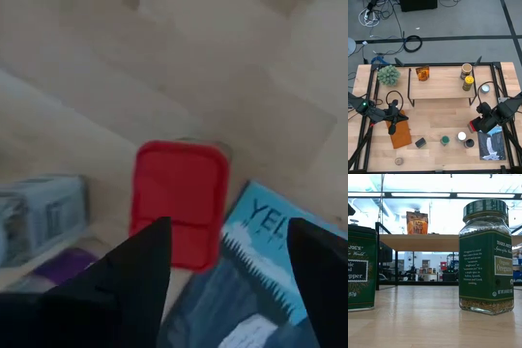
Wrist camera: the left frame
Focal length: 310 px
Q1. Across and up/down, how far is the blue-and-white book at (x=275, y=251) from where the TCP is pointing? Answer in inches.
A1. right: 1.8 in / down: 3.1 in

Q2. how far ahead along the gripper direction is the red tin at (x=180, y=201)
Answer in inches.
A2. about 2.0 in

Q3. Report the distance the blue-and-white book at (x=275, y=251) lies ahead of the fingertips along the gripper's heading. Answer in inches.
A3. about 4.0 in

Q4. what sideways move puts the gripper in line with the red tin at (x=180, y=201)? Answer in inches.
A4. left: 0.8 in

